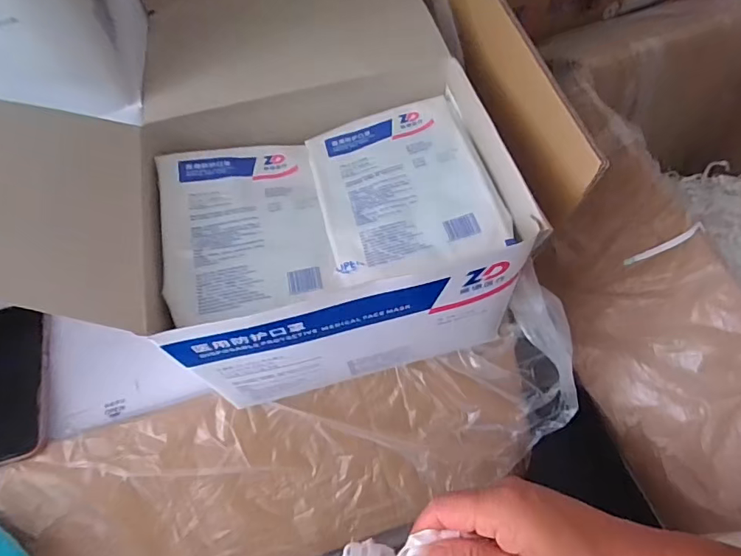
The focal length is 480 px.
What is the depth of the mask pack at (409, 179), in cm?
38.5
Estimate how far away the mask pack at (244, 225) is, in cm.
37.5
